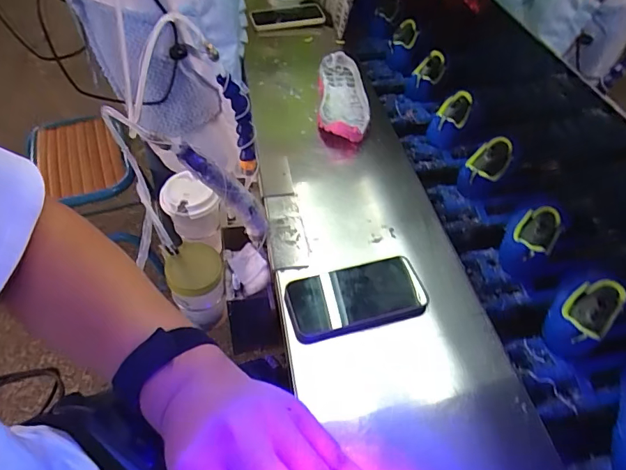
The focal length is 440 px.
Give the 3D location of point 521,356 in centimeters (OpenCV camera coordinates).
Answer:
(25.6, 15.0, 54.4)

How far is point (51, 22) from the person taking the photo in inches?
41.19

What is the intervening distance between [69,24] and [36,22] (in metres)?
0.105

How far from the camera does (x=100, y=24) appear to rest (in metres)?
0.756

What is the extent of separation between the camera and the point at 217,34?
77.0 centimetres

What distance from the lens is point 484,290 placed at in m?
0.614

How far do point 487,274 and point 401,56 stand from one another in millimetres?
625

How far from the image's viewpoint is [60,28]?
1.041 m

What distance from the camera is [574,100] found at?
39.58 inches

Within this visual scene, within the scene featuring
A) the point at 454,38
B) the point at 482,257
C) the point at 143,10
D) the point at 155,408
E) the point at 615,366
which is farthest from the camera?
the point at 454,38

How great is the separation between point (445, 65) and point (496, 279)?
51.6cm

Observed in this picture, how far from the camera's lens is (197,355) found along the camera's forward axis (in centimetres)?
29.6

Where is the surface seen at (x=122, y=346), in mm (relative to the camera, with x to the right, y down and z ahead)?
(-130, 76, 300)

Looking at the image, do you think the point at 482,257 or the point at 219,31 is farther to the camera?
the point at 219,31

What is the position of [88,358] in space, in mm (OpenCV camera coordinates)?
(-160, 88, 315)

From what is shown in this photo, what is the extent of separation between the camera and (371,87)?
1.006 meters

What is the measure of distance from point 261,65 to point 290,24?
0.139 metres

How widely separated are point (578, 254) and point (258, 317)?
497mm

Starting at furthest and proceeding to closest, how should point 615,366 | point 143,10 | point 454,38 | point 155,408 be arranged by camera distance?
1. point 454,38
2. point 143,10
3. point 615,366
4. point 155,408

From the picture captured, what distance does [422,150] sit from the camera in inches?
32.32

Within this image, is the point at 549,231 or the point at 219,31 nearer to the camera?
the point at 549,231

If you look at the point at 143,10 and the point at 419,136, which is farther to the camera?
the point at 419,136

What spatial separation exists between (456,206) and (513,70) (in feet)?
1.443
